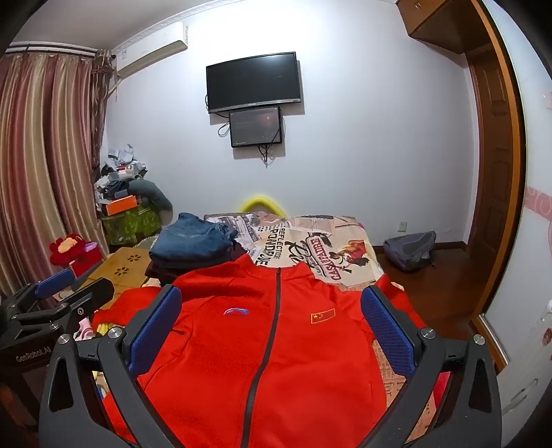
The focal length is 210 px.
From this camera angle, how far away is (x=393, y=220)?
5.267 ft

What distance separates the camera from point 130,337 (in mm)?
62

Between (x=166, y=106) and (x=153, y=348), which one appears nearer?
(x=153, y=348)

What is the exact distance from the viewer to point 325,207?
5.480 feet

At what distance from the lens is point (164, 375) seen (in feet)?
0.905

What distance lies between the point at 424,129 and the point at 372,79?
591 millimetres

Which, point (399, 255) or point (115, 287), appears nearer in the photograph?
point (115, 287)

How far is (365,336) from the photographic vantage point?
0.336 m

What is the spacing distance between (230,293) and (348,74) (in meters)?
1.678

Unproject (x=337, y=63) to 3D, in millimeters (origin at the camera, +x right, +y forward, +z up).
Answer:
(523, 1216, 1263)

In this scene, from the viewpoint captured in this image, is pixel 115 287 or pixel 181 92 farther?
pixel 181 92

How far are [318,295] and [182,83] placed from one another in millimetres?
1913

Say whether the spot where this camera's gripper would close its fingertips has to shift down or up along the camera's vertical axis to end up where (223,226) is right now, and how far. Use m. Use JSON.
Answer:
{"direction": "up", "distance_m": 0.041}

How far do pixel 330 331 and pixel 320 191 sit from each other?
53.83 inches

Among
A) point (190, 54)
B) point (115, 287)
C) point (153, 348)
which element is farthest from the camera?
point (190, 54)

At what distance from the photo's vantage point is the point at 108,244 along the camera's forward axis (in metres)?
1.566

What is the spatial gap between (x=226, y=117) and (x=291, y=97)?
538 millimetres

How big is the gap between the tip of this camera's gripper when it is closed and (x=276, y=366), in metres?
0.250

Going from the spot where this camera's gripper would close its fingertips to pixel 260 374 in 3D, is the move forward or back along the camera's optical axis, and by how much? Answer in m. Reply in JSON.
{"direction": "forward", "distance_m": 0.146}

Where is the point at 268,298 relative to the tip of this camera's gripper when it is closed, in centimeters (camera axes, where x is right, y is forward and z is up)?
(-0.4, 40.3, -14.6)

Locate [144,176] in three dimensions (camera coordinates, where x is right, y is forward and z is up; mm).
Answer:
(-1239, 1798, 507)

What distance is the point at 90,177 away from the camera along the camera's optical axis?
4.626 feet

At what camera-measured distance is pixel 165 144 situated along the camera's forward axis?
165.8 centimetres

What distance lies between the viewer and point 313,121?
143.4 centimetres

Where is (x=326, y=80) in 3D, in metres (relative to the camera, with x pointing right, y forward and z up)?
(0.429, 1.289, 1.118)

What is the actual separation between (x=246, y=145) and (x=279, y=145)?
0.257 metres

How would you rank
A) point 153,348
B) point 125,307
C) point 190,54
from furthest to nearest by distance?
point 190,54 → point 125,307 → point 153,348
